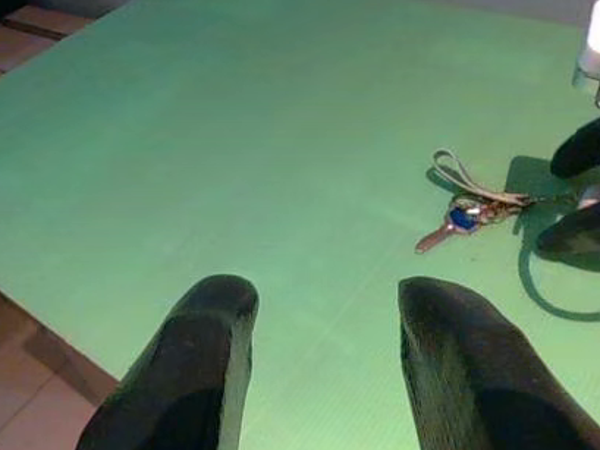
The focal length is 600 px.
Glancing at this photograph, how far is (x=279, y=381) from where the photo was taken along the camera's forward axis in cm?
29.0

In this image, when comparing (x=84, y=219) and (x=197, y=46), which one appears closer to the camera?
(x=84, y=219)

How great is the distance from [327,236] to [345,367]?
0.301 ft

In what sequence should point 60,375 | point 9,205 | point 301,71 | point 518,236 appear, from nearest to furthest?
point 518,236 → point 9,205 → point 301,71 → point 60,375

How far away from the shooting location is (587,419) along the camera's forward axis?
0.065 metres

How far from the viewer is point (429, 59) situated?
491 mm

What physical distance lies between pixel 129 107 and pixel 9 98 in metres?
0.123

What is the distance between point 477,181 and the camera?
1.243ft

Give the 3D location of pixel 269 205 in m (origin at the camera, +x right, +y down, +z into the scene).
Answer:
(-0.020, -0.011, 0.384)

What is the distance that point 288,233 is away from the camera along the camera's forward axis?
36.5cm

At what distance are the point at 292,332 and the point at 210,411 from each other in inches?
9.90

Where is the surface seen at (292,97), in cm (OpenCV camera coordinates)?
(-0.6, -9.9, 47.2)

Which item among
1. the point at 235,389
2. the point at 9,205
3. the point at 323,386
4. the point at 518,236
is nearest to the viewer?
the point at 235,389

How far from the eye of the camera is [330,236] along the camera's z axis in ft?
1.178

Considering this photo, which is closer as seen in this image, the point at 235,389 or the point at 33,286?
the point at 235,389

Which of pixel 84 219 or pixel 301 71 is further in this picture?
pixel 301 71

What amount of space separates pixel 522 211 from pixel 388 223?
0.079 meters

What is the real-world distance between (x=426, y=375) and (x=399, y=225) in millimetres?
276

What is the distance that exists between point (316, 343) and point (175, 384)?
0.245 meters

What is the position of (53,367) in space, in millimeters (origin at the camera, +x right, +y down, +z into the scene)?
(-394, 229, 921)

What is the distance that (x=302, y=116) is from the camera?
0.451m

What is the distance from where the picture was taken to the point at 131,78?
0.519 metres

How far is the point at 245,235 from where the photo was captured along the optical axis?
36.7cm
